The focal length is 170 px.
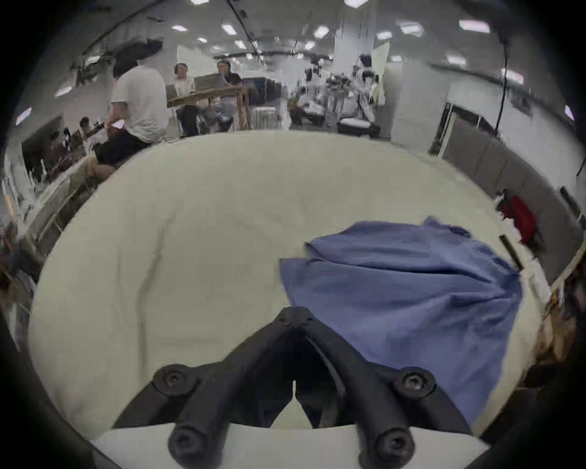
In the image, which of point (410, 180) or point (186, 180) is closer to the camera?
point (186, 180)

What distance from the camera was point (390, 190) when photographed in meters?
0.386

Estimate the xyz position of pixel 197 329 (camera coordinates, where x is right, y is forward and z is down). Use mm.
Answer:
(-106, 155, 105)

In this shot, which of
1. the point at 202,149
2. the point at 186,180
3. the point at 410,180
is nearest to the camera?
the point at 186,180

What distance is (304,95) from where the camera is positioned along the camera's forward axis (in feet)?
8.774

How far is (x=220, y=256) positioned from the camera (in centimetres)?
22.6

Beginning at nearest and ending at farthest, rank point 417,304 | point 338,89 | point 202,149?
point 417,304
point 202,149
point 338,89

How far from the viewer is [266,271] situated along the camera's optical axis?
0.700 ft

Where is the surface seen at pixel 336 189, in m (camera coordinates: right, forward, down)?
(0.094, 0.361, -0.098)

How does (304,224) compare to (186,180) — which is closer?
(304,224)

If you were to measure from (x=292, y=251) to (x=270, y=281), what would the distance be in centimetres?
5.5

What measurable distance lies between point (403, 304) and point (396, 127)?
3288 mm

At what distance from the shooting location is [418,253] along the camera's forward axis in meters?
0.211

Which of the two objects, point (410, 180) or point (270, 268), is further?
point (410, 180)

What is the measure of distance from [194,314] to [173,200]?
268 mm

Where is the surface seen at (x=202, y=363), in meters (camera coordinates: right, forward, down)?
(-0.093, 0.130, 0.131)

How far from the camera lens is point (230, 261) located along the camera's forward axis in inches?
8.69

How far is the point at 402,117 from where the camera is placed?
2.108 meters

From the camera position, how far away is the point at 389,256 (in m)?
0.209

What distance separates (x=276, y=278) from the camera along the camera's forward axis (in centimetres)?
20.7

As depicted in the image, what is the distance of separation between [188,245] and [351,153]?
0.577 m

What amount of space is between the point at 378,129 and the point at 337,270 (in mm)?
3002

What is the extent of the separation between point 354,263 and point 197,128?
2567 millimetres
